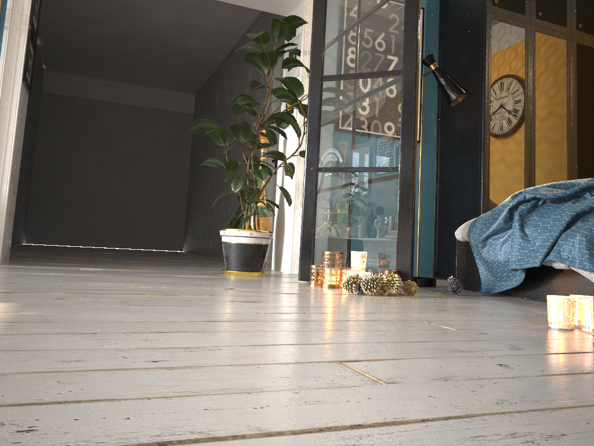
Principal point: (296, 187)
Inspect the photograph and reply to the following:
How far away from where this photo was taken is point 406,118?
285cm

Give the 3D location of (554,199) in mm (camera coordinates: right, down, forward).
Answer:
(1286, 58, 2560)

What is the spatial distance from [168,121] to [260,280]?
7.30 m

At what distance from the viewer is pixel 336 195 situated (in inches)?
116

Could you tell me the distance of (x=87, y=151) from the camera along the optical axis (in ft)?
29.8

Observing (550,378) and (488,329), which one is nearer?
(550,378)

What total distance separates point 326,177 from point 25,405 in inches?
96.7

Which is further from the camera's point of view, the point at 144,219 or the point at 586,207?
the point at 144,219

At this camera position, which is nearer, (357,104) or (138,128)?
(357,104)

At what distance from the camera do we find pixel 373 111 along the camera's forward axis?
294cm

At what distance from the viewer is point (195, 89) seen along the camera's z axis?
31.2 ft

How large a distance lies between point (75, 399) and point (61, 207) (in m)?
9.03

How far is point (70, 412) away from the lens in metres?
0.59

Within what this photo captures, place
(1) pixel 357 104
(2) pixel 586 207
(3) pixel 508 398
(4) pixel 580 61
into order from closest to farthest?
(3) pixel 508 398, (2) pixel 586 207, (1) pixel 357 104, (4) pixel 580 61

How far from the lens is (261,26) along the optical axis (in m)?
6.15

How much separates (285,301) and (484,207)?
2531 millimetres

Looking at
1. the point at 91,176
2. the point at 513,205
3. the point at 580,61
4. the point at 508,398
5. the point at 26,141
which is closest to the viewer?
the point at 508,398

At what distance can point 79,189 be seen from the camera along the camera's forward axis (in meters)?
8.98

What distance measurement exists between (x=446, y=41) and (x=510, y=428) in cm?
442

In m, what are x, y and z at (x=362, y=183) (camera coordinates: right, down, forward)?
(0.37, -0.03, 2.91)

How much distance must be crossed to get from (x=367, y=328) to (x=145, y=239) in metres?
8.52

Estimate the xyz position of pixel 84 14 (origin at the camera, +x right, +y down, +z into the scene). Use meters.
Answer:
(-2.72, -2.22, 6.56)

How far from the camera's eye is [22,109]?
3.50m
